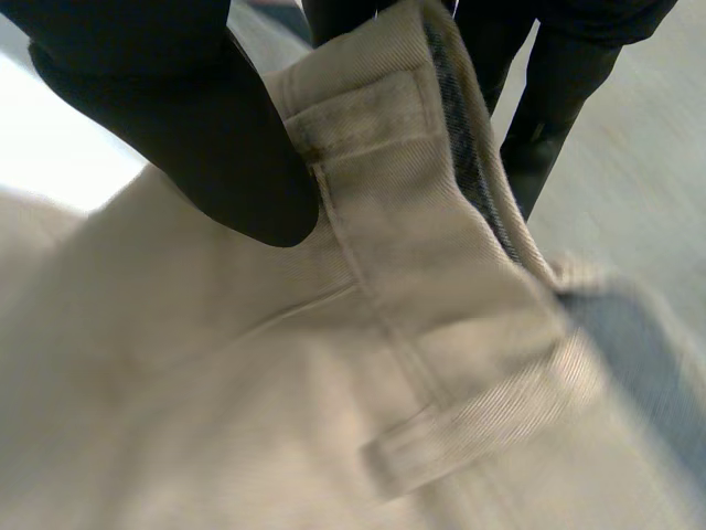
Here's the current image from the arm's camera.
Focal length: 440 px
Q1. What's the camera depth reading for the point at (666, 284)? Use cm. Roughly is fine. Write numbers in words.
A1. Fifty-two centimetres

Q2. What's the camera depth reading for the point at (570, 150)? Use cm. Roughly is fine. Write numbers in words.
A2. Sixty-four centimetres

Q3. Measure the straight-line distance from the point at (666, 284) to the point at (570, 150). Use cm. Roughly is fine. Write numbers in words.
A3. Twenty-four centimetres

